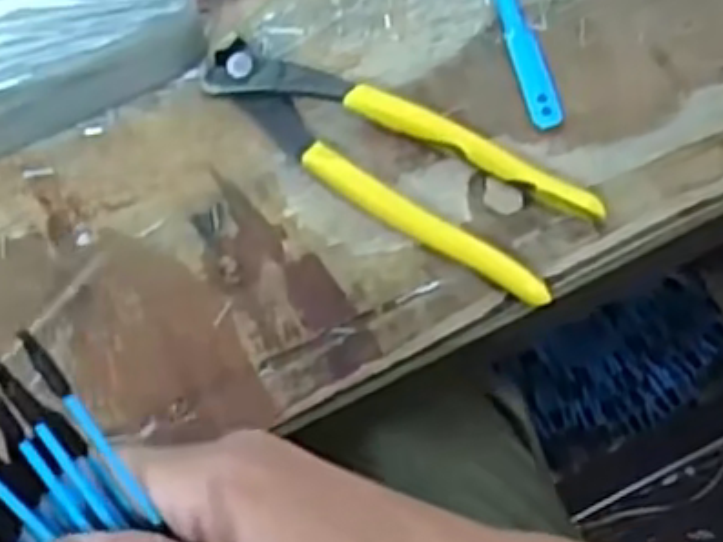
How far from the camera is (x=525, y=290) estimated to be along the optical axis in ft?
1.38

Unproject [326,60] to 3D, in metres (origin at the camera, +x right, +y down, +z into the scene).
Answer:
(-0.014, -0.088, 0.479)

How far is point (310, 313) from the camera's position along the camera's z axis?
0.43 meters

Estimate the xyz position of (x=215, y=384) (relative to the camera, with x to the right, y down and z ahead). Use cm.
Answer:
(-5.3, 4.1, 41.5)

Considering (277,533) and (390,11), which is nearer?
(277,533)

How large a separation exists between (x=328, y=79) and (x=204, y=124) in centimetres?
5.4

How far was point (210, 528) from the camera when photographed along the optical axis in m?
0.28

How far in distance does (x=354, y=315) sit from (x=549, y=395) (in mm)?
775

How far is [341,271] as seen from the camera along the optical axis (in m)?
0.43

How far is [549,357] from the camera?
117.7 cm

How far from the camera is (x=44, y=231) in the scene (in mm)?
449

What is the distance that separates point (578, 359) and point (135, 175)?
842mm

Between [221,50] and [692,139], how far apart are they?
194 millimetres

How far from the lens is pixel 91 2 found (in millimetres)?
459

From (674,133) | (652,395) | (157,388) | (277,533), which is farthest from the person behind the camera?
(652,395)

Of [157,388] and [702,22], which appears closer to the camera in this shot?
[157,388]

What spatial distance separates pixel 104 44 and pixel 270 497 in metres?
0.23

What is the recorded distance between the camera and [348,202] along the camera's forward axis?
1.467 feet

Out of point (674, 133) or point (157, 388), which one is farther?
point (674, 133)

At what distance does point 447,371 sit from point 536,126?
0.11 meters

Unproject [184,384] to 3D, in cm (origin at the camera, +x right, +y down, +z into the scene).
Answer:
(-6.4, 4.1, 41.5)

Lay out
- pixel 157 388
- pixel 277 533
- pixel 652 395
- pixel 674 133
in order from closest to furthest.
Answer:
pixel 277 533 < pixel 157 388 < pixel 674 133 < pixel 652 395

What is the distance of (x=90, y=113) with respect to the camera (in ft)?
1.52
